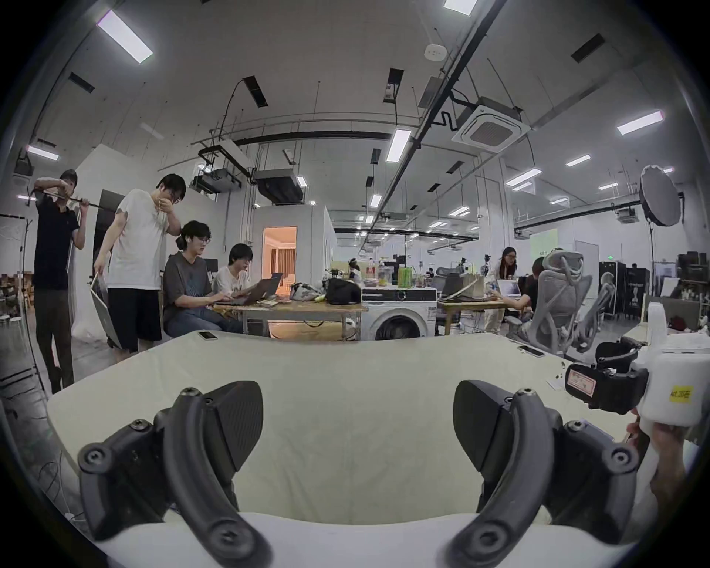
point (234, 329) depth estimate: 1.42 m
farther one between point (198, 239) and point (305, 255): point (305, 255)
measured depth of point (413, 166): 7.06 m
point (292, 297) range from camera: 1.55 m
